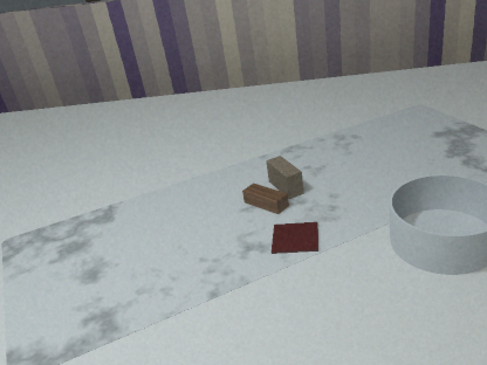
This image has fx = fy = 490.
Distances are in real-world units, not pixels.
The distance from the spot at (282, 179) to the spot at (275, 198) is 34 millimeters.
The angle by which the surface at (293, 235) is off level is 0 degrees.
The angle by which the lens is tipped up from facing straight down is 61 degrees.
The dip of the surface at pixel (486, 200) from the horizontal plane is 89 degrees.
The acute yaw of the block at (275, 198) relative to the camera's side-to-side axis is 42 degrees.
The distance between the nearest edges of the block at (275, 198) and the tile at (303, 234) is 22 millimeters.
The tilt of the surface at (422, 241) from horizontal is 89 degrees.
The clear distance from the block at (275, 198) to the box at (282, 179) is 12 millimeters.
